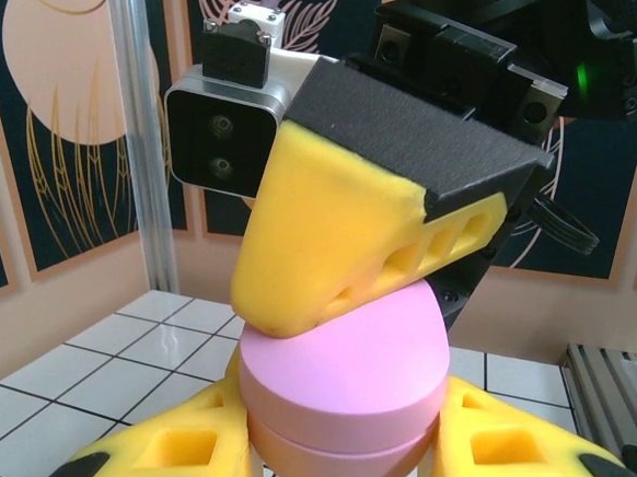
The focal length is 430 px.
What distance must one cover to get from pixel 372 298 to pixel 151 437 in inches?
1.84

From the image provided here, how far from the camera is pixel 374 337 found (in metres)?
0.08

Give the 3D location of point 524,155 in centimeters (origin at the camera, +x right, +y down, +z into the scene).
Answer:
(4.3, -1.7, 8.9)

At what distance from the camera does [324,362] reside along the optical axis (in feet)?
0.24

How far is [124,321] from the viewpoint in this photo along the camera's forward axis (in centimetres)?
70.9

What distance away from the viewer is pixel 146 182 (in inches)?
30.96

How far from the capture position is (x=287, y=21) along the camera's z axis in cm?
64.7

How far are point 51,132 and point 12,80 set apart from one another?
80 millimetres

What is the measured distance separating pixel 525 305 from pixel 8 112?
2.523 ft

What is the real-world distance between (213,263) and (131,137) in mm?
264

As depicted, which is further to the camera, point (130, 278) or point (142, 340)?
point (130, 278)

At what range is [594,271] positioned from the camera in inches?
23.90

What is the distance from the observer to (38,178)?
1.995ft

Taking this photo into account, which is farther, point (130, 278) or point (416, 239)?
point (130, 278)

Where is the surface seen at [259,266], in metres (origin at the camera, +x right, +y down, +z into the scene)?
(-0.011, 0.005, 0.079)

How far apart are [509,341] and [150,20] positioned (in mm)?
780

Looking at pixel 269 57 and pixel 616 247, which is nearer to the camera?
pixel 269 57

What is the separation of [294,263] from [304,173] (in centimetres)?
1.6

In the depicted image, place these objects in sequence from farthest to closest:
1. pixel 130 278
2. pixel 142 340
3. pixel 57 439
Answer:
pixel 130 278
pixel 142 340
pixel 57 439

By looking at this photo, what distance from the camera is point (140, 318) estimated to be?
71.7 centimetres

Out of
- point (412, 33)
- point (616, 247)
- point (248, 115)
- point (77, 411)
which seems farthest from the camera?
point (616, 247)

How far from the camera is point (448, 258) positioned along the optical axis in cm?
9.6

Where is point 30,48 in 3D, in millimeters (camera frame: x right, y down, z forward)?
(-380, -250, 580)
